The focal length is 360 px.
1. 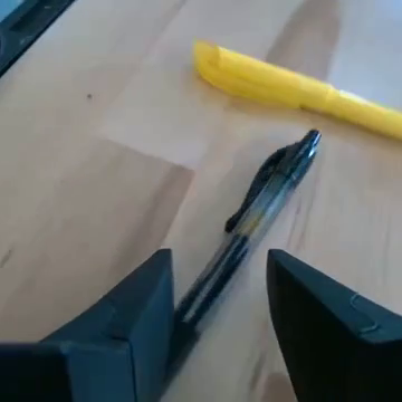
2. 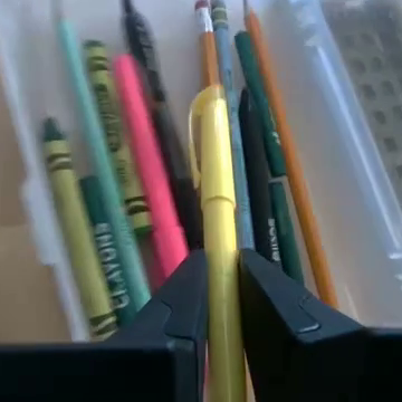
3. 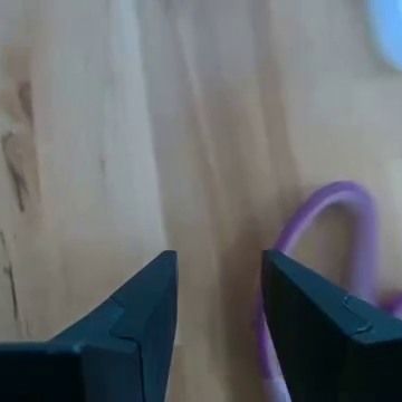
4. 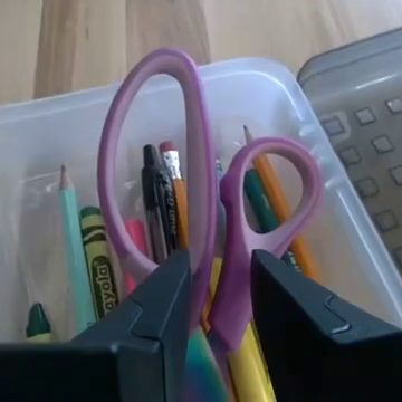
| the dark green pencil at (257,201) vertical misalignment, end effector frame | 0.008 meters up |
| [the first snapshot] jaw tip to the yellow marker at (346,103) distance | 0.091 meters |
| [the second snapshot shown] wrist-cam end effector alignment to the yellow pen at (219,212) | 0.001 meters to the left, 0.016 meters up |
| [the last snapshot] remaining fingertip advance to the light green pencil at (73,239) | 0.022 meters |
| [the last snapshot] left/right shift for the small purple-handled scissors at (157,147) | 0.022 meters to the left |
